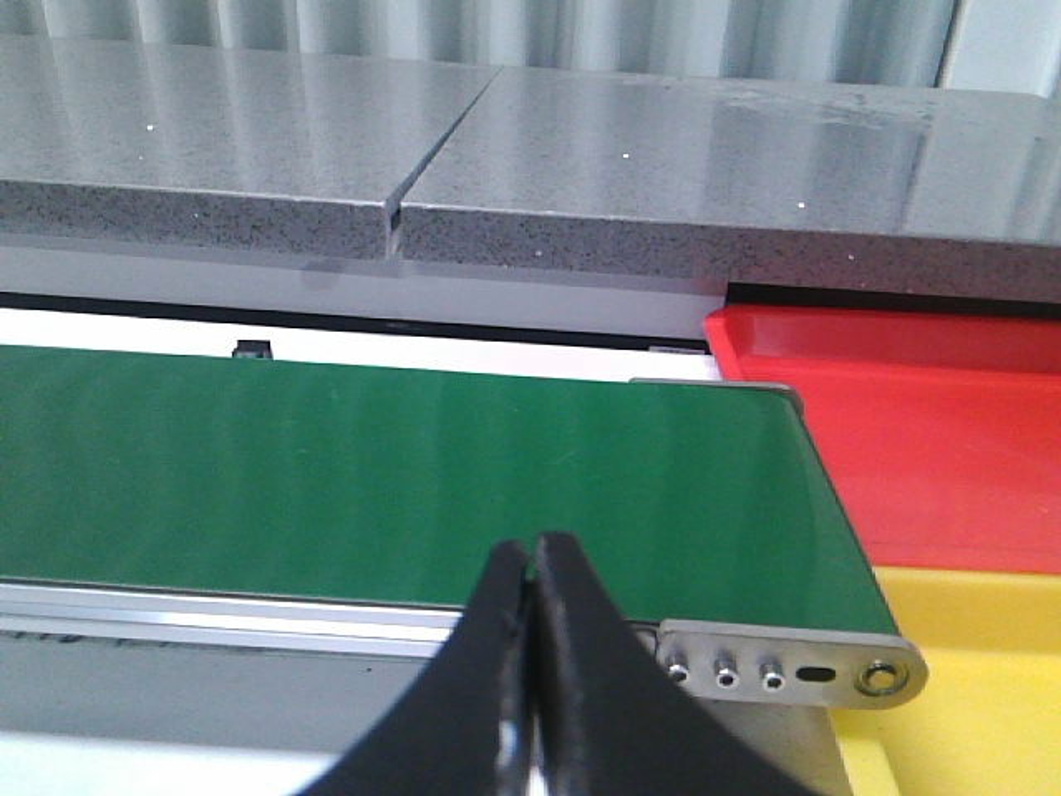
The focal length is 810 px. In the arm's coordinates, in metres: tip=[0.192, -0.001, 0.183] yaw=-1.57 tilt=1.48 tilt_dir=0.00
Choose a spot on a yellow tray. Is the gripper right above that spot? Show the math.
Yellow tray: at (982, 728)
Spot straight below the gripper: below the image
Offset right in the image ≈ 0.173 m
Offset up in the image ≈ 0.126 m
Image right, in the arm's axes = (cos(yaw), sin(yaw)) = (cos(-1.57), sin(-1.57)) = (0.001, -1.000)
Image up, in the arm's axes = (-sin(yaw), cos(yaw)) = (1.000, 0.001)
Move = offset right × image right + offset up × image up = 0.173 × (0.001, -1.000) + 0.126 × (1.000, 0.001) = (0.126, -0.173) m
Target = tip + move = (0.192, -0.001) + (0.126, -0.173) = (0.318, -0.174) m
Length of the move = √(0.126² + (-0.173)²) = 0.214 m
Lined up (within 0.02 m)? 0.214 ≥ 0.02, so no
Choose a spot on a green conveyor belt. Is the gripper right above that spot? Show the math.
Green conveyor belt: at (256, 476)
Spot straight below the gripper: below the image
Offset right in the image ≈ -0.100 m
Offset up in the image ≈ 0.167 m
Image right, in the arm's axes = (cos(yaw), sin(yaw)) = (cos(-1.57), sin(-1.57)) = (0.001, -1.000)
Image up, in the arm's axes = (-sin(yaw), cos(yaw)) = (1.000, 0.001)
Move = offset right × image right + offset up × image up = -0.100 × (0.001, -1.000) + 0.167 × (1.000, 0.001) = (0.167, 0.100) m
Target = tip + move = (0.192, -0.001) + (0.167, 0.100) = (0.359, 0.099) m
Length of the move = √(0.167² + 0.100²) = 0.195 m
Lined up (within 0.02 m)? 0.195 ≥ 0.02, so no
